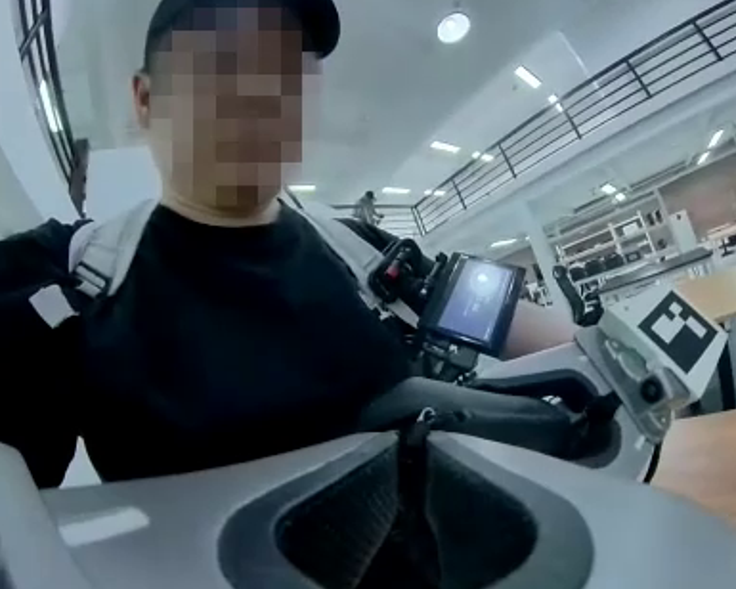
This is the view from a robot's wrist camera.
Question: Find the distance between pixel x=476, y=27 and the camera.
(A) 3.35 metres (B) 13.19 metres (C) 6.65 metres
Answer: A

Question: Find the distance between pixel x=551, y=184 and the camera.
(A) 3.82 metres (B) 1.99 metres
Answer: A

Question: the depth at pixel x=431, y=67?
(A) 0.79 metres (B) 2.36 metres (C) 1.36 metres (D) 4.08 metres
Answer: D

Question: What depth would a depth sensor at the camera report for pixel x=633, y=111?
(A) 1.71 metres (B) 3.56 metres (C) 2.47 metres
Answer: C

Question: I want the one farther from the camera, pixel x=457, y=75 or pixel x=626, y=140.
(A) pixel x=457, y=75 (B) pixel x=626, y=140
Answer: A

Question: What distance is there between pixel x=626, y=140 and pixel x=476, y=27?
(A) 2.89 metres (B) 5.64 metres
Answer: A

